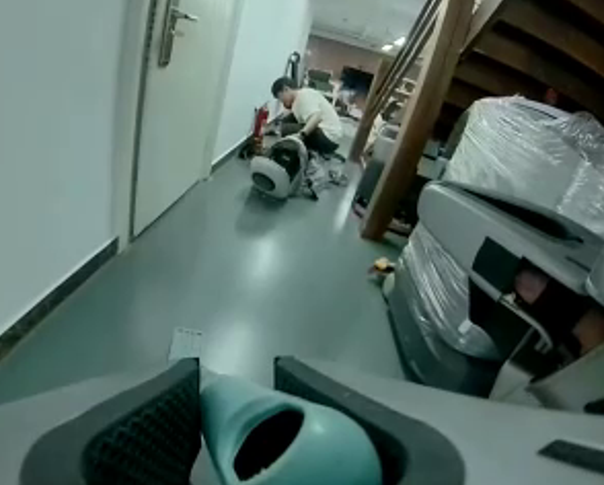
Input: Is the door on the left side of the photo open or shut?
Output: Shut
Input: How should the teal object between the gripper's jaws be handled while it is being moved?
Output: With a gentle, steady grip
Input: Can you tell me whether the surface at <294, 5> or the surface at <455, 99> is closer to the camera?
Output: The surface at <455, 99>.
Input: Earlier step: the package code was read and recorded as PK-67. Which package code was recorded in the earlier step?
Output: PK-67
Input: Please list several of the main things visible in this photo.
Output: A door, a crouching person, wooden stairs, plastic-wrapped furniture
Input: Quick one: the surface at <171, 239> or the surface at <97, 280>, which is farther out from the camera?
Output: The surface at <171, 239> sits farther back.
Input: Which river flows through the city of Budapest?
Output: The Danube flows through Budapest.
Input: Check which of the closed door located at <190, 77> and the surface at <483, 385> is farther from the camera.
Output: The closed door located at <190, 77> is the farther one.
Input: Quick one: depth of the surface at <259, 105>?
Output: I'd estimate 11.3 ft.
